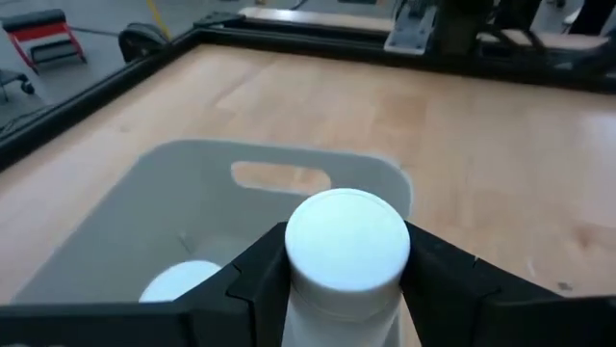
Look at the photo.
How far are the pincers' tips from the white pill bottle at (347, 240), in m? 0.026m
